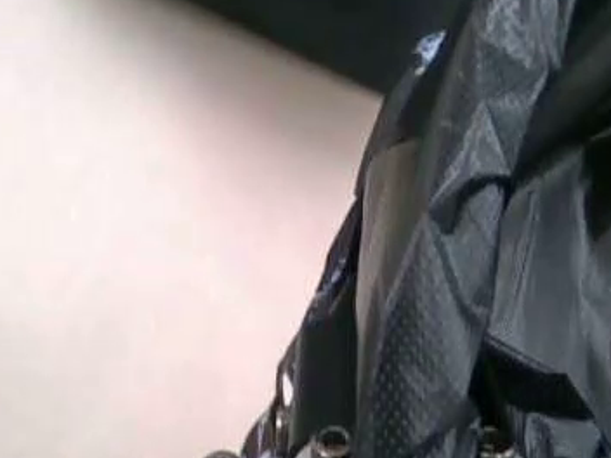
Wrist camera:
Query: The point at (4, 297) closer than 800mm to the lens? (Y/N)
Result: Y
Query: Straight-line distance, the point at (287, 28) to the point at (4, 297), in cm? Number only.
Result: 26.4
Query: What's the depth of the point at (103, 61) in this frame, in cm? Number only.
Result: 40.0
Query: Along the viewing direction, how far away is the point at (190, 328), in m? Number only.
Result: 0.494
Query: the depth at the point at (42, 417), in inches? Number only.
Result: 19.0
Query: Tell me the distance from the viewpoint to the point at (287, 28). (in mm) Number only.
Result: 397
